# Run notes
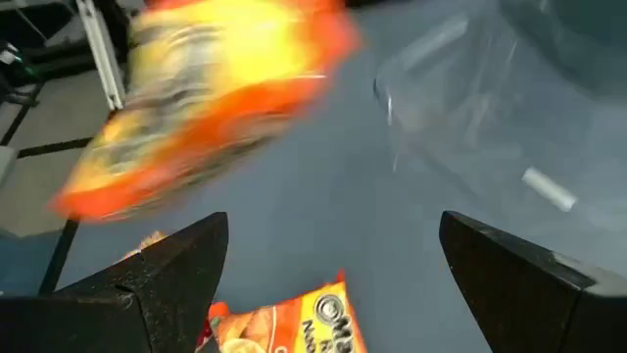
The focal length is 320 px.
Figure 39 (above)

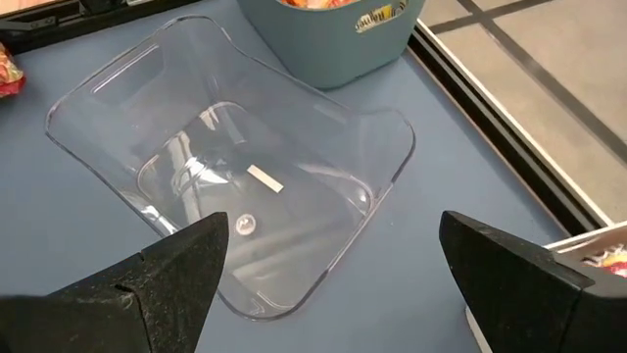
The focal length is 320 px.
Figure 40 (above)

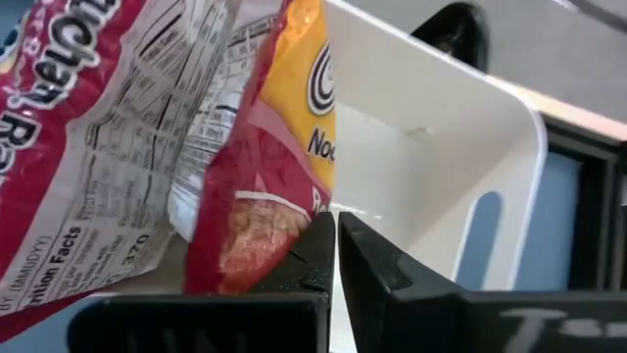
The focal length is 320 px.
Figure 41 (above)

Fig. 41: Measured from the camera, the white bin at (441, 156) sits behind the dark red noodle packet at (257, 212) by 10.2 cm.
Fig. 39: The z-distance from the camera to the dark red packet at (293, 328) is 22.9 cm.
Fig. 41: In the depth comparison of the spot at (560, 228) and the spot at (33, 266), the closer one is the spot at (33, 266).
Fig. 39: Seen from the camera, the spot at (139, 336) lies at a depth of 6.0 cm.
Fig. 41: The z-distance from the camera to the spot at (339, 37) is 14.1 cm.
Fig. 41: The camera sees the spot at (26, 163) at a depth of 6.8 cm.
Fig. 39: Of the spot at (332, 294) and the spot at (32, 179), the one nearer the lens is the spot at (332, 294).
